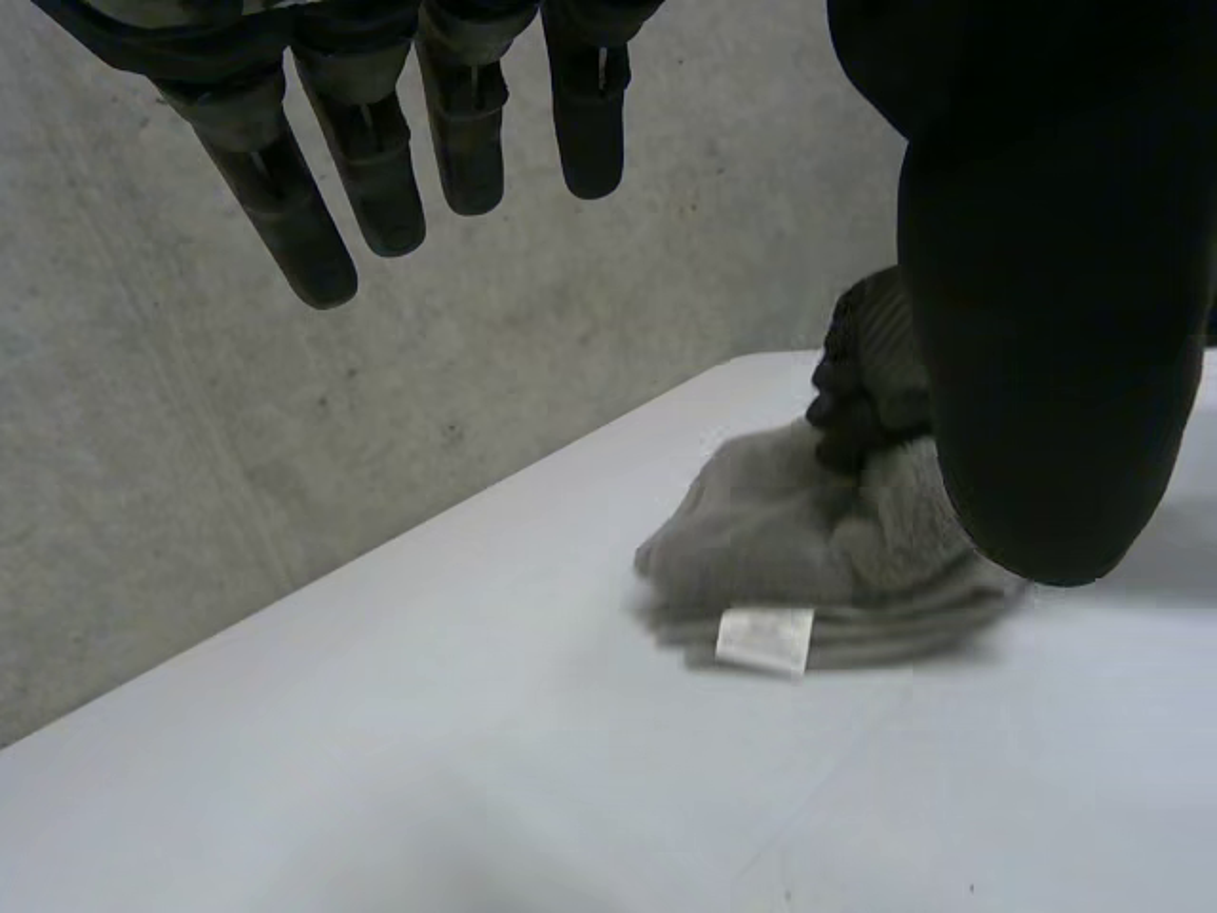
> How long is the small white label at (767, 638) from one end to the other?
50 mm.
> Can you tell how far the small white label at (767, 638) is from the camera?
390 mm.
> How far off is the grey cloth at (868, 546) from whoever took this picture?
375 mm.
